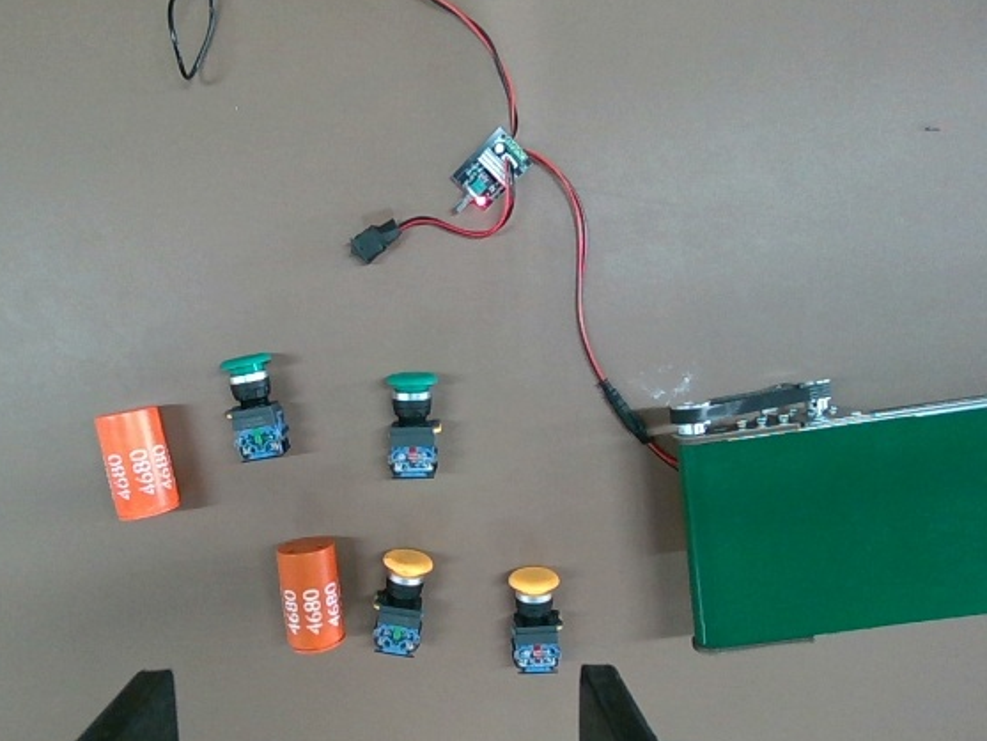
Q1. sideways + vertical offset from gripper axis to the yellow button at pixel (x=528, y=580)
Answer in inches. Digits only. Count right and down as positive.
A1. [3.5, 3.6]

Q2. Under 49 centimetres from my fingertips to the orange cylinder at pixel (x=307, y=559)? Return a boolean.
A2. true

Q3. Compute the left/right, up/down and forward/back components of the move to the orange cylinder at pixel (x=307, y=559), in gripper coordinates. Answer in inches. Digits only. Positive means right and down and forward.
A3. [-3.1, 2.8, 13.7]

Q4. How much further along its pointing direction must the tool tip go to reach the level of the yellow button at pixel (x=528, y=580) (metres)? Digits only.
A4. 0.360

